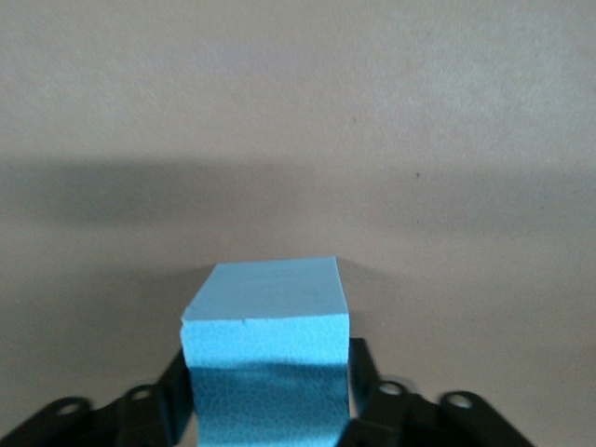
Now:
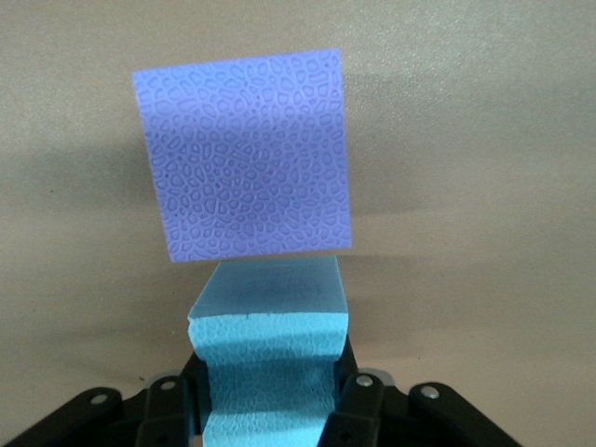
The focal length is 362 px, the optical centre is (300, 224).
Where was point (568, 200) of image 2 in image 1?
out of view
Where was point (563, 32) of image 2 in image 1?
out of view
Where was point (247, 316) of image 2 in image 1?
moved
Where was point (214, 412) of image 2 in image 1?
moved
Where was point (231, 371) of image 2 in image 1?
moved
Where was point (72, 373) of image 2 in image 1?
[549, 297]
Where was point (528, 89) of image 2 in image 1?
out of view
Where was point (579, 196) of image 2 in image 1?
out of view
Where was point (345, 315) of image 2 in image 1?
moved
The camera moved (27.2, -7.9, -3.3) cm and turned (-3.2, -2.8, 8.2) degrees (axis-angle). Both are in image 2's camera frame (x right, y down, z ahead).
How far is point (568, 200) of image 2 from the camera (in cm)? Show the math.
Same point in image 1: out of view, so can't triangulate
Estimated depth ≈ 17.3 cm
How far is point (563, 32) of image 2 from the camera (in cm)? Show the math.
Same point in image 1: out of view, so can't triangulate
Estimated depth ≈ 15.1 cm
